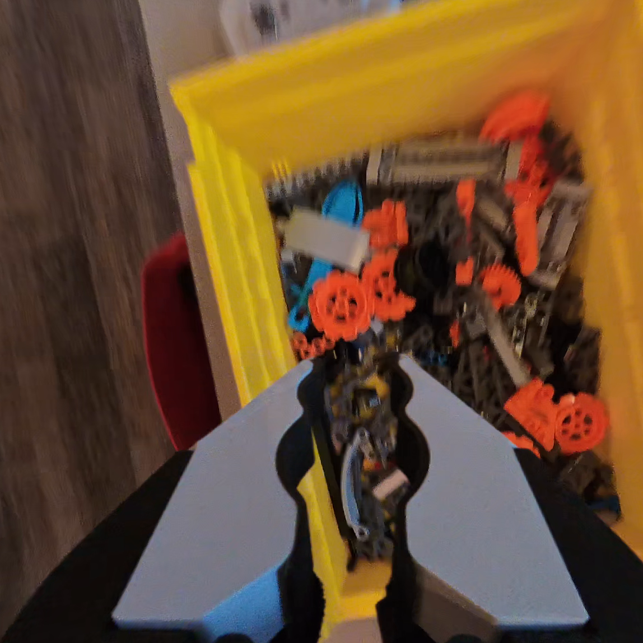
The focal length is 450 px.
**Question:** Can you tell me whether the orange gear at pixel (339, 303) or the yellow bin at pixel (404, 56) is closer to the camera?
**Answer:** yellow bin

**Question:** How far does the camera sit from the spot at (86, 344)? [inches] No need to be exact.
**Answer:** 45

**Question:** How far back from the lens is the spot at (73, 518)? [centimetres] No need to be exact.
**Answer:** 111

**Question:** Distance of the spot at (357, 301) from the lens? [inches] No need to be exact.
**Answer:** 11

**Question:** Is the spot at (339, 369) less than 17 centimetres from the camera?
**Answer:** No

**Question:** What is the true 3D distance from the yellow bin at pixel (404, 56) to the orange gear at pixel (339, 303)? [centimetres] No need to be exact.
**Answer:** 13

